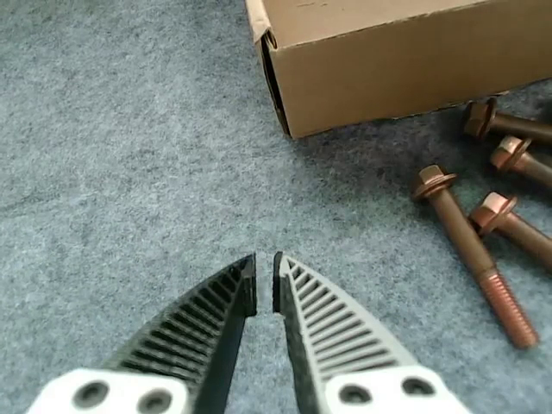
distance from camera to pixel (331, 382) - 7 cm.
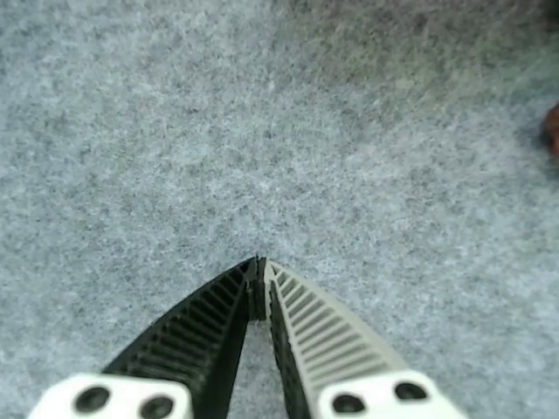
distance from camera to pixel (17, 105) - 12 cm.
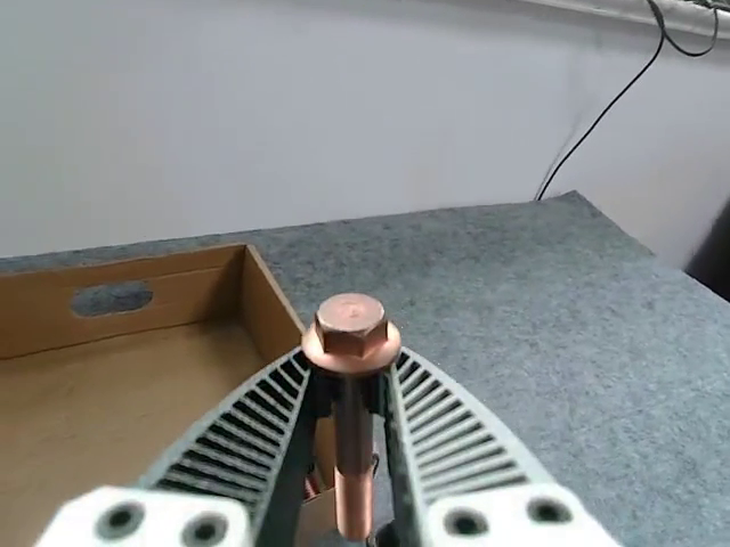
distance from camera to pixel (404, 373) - 11 cm.
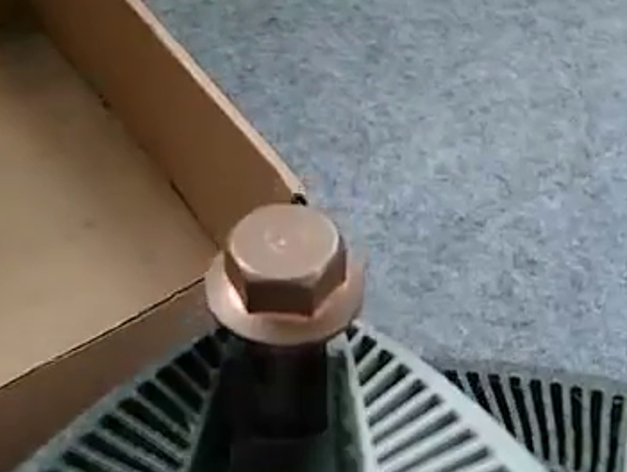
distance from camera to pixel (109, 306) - 28 cm.
